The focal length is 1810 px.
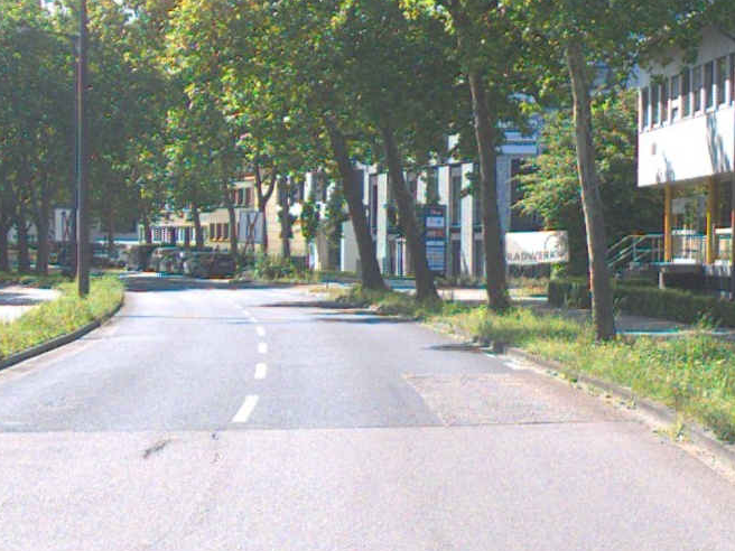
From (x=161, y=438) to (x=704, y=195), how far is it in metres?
47.5

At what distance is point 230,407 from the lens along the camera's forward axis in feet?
57.9

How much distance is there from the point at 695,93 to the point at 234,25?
19466 millimetres

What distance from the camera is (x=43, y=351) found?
2878cm

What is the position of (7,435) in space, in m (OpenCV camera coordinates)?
(-2.97, 1.25, 15.13)

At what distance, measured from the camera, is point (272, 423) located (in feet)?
51.6

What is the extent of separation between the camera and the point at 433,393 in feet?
61.9

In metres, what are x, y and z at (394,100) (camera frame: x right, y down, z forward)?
(0.70, -4.27, 46.13)

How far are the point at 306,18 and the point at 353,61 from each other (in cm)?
409

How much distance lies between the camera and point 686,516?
999 cm

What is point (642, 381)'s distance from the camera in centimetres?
1751

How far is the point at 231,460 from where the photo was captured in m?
13.0

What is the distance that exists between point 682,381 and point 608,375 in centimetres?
308

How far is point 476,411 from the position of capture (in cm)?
1661

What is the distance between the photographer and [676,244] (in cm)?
7379

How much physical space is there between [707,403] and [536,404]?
9.62 feet

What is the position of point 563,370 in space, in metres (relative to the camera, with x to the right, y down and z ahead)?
(2.37, 1.10, 21.86)
